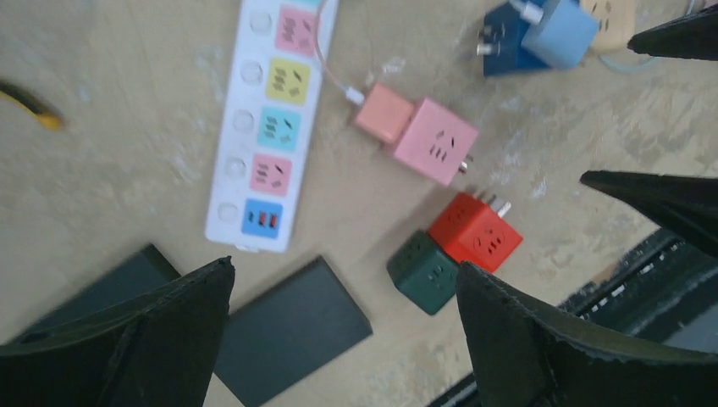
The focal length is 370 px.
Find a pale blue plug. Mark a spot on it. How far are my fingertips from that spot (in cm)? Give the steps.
Where the fingertips would meet: at (344, 266), depth ≈ 14.8 cm
Pale blue plug: at (560, 38), depth ≈ 28.5 cm
Ahead = object depth − fingertip depth = 28.5 − 14.8 = 13.7 cm
Right of the fingertips ≈ 16.2 cm
Down from the fingertips ≈ -15.7 cm
Straight-line distance = √(ahead² + right² + down²) = √(13.7² + 16.2² + (-15.7)²) = 26.4 cm
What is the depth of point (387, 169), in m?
0.378
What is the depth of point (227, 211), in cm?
33.4
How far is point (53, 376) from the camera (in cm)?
5.9
